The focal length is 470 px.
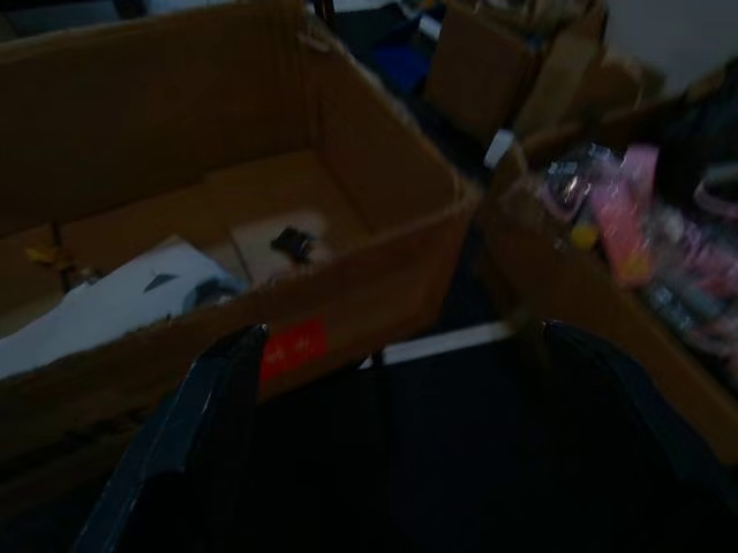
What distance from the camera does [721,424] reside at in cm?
49.5

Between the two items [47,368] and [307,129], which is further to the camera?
[307,129]

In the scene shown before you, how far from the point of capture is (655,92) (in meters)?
0.945

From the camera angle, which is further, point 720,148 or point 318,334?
point 720,148

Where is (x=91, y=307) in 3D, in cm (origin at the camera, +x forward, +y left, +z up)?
(44.1, 26.2, -3.4)

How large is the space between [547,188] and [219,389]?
612 millimetres

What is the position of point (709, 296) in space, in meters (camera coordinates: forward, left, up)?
(0.546, -0.399, -0.030)

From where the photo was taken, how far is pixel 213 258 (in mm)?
507

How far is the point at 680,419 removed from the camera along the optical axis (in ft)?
0.244

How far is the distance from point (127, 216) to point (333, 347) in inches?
12.44

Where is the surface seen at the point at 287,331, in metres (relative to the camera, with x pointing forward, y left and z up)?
(0.335, 0.058, -0.043)

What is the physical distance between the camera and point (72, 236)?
1.714 ft

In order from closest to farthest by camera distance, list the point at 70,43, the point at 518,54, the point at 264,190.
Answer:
the point at 70,43 < the point at 264,190 < the point at 518,54

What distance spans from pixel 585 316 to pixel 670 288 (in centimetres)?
10.9

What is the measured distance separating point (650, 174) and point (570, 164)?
118 mm

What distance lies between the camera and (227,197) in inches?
21.77

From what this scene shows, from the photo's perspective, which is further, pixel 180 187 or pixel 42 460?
pixel 180 187

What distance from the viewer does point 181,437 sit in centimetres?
6.9

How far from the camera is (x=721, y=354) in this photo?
1.675 ft

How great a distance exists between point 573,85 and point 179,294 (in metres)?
0.820

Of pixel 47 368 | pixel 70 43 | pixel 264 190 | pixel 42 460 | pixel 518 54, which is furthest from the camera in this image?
pixel 518 54

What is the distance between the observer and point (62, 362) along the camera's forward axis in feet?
0.806

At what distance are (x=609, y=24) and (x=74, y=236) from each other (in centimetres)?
111.0
